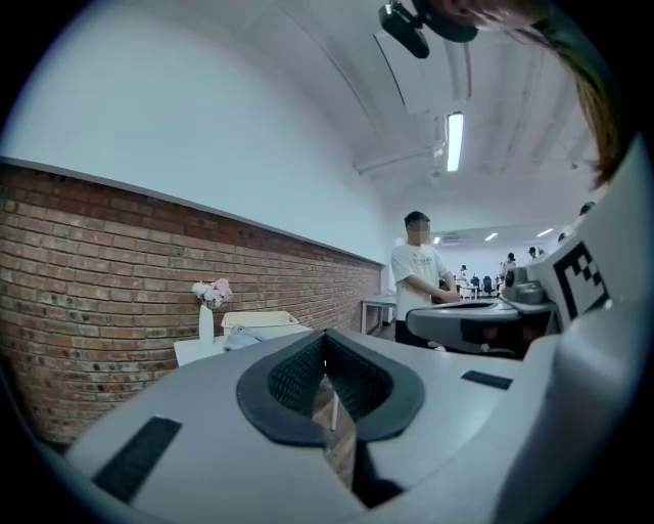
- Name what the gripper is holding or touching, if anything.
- Nothing; it's empty.
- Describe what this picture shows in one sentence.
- A fisheye view past a pale gripper with dark jaws shows a bright room with a brick and white wall, a vase of flowers beside a cream container on a white table, and a person in a white T-shirt standing near other equipment.
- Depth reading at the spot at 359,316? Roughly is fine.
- It's roughly 231 cm from the lens.
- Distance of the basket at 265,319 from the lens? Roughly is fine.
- The basket at 265,319 sits about 84 cm away.
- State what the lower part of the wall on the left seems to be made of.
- It seems to be made of reddish-brown bricks with pale mortar.
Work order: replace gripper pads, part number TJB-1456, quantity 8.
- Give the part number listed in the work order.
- The part number is TJB-1456.
